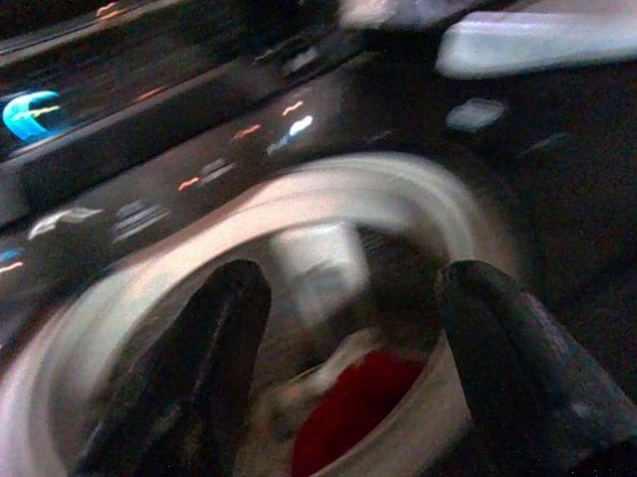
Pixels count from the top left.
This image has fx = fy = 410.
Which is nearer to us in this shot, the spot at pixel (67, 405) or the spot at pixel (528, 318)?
the spot at pixel (528, 318)
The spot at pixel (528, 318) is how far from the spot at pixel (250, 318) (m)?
about 0.054 m
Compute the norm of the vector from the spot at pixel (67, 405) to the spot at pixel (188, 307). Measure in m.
about 0.367 m
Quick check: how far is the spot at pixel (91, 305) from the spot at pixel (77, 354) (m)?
about 0.046 m
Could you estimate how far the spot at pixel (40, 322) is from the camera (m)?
about 0.370 m
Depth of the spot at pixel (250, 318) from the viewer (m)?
about 0.088 m
